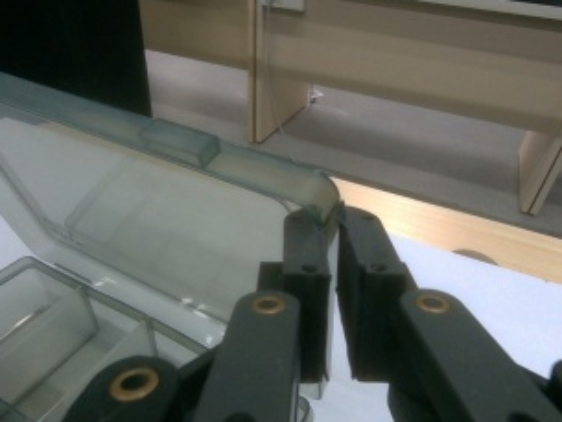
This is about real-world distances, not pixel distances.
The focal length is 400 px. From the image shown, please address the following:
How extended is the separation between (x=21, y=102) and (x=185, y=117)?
1937mm

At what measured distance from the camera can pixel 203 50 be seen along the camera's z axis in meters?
1.719

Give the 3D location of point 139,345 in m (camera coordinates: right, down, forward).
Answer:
(-0.074, 0.071, 0.212)

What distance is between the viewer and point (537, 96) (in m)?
1.292

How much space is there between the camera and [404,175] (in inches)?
65.79

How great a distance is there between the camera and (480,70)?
1324 millimetres

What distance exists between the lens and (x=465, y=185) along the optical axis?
64.64 inches

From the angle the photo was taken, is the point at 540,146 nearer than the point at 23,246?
No

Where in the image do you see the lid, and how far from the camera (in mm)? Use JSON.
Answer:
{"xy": [133, 194], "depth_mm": 167}

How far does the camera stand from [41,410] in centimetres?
21.2

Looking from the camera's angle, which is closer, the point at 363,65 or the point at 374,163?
the point at 363,65

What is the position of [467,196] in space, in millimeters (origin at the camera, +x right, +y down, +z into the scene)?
(743, -59, 1574)

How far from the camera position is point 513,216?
146.9 cm

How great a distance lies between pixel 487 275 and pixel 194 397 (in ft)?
0.989

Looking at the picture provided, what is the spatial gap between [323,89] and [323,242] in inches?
95.03

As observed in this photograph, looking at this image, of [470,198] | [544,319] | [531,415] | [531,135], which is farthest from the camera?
[531,135]

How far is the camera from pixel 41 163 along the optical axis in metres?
0.183

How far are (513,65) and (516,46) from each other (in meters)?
0.057
